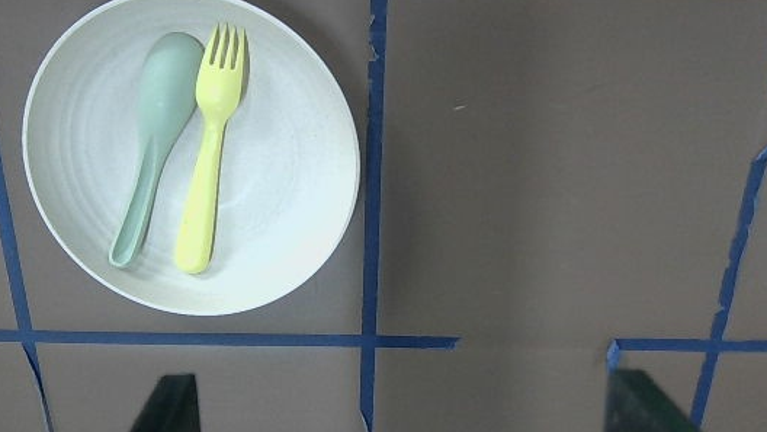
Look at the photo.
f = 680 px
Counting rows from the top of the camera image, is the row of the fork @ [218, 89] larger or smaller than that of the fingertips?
smaller
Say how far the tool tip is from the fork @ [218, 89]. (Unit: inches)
10.7 inches
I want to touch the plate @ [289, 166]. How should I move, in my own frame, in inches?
left 2.2 inches; up 0.7 inches; forward 10.6 inches
